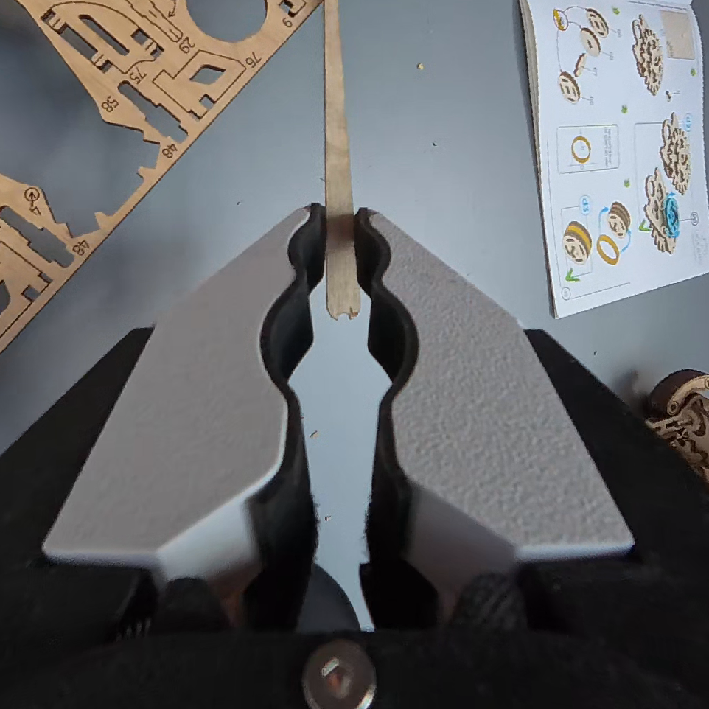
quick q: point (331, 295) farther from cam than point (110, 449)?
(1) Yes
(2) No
1
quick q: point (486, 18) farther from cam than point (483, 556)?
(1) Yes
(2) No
1
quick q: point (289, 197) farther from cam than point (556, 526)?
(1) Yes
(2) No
1
